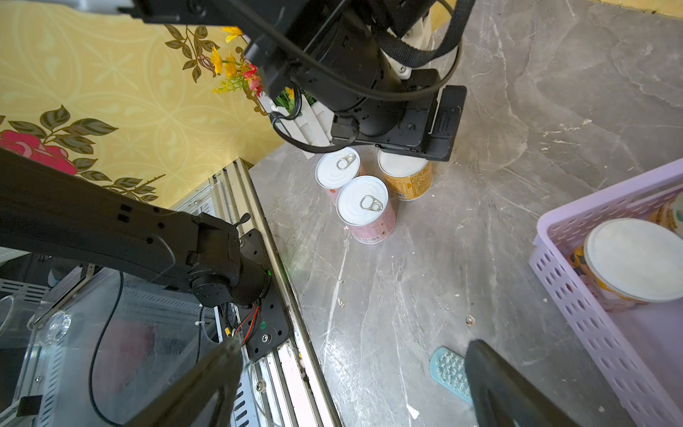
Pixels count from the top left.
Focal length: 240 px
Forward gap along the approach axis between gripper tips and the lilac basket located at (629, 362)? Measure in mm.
Roughly 50 mm.

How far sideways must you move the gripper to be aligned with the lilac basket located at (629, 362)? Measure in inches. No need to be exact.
Right: 8 in.

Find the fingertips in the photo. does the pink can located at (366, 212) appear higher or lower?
Higher.

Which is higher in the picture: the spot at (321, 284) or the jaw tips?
The spot at (321, 284).

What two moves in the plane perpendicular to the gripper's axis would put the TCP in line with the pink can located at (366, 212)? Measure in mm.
Right: 23 mm, down: 53 mm.

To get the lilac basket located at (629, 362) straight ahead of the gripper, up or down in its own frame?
Down.

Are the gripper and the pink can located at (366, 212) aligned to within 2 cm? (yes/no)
No.

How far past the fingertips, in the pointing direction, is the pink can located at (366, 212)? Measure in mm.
Roughly 227 mm.

